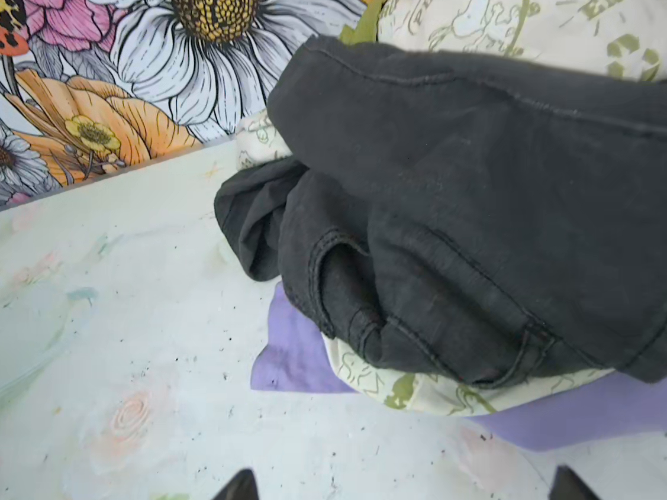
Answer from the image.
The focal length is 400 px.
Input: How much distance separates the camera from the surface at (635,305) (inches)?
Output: It's 5.2 in away.
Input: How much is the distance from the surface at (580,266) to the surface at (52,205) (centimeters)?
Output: I'd say 71.0 cm.
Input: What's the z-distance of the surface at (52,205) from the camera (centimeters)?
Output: 65.4 cm or so.
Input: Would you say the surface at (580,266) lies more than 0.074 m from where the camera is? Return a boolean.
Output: True
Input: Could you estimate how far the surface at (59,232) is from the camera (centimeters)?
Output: Roughly 59.4 cm from the viewpoint.
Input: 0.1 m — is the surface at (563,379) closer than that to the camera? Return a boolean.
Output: False
